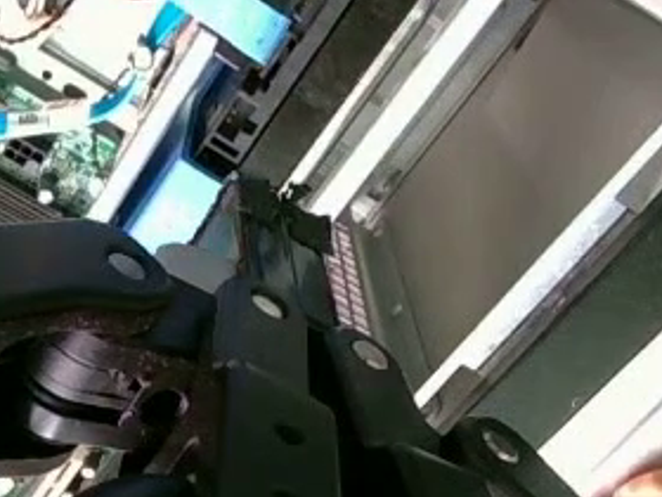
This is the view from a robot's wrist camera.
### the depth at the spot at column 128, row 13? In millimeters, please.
330 millimeters.

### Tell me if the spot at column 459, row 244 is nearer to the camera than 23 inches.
Yep.

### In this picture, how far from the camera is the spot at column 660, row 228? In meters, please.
0.187 meters.

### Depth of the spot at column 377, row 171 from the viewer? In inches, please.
14.6 inches.

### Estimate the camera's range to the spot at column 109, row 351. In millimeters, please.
106 millimeters.

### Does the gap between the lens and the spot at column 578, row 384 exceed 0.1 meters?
Yep.

